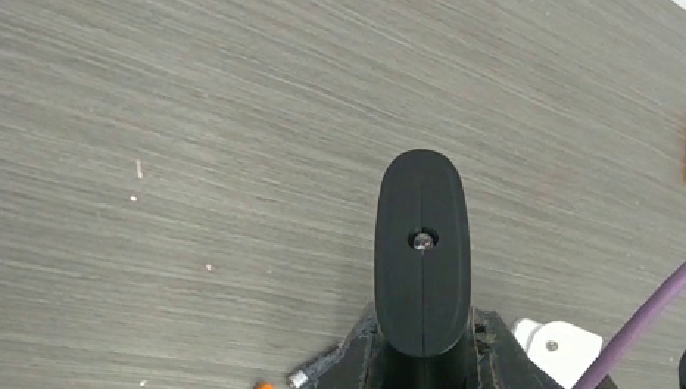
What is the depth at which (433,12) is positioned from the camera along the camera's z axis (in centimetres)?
52.1

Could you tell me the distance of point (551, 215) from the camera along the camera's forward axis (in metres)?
0.53

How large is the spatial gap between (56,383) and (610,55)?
1.803ft

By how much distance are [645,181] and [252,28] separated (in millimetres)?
400

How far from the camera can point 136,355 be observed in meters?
0.36

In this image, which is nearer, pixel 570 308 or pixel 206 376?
pixel 206 376

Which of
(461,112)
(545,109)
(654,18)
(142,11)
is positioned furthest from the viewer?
(654,18)

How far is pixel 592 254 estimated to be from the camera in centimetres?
53.6

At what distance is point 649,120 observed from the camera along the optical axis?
0.62 meters

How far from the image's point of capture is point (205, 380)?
371mm

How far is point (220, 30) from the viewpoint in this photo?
0.43 meters

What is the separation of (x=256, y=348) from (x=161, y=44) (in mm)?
192

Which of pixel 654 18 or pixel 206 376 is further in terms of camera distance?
pixel 654 18

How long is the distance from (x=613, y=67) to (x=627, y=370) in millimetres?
301

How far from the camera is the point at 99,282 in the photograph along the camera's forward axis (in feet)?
1.19

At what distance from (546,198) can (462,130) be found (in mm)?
98

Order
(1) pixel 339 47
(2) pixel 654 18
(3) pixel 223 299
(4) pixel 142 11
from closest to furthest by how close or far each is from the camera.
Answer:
(3) pixel 223 299, (4) pixel 142 11, (1) pixel 339 47, (2) pixel 654 18

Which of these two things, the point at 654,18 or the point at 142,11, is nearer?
the point at 142,11

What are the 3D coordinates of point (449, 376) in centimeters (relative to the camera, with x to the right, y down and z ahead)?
(1.6, 2.7, 9.2)

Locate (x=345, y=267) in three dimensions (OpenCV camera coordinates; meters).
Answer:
(0.003, 0.049, 0.427)

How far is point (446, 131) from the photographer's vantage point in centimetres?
49.5

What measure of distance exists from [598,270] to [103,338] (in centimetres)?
39.5

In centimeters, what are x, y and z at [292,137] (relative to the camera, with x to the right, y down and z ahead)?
(-3.1, -3.7, 43.5)
